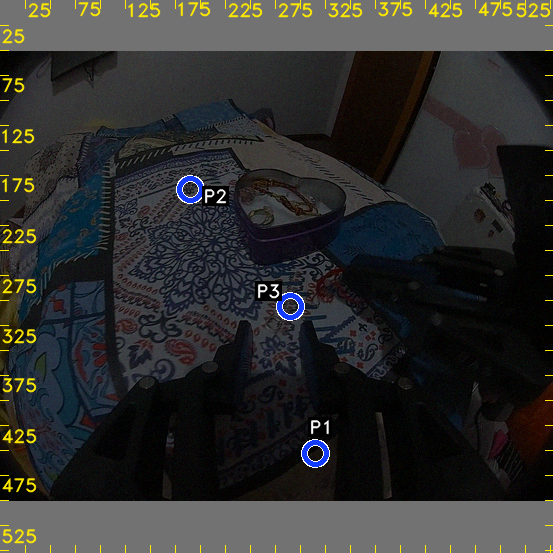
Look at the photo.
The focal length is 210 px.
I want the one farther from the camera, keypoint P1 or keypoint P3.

keypoint P3

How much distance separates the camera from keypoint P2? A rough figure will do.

8 in

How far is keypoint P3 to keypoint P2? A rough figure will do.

7 in

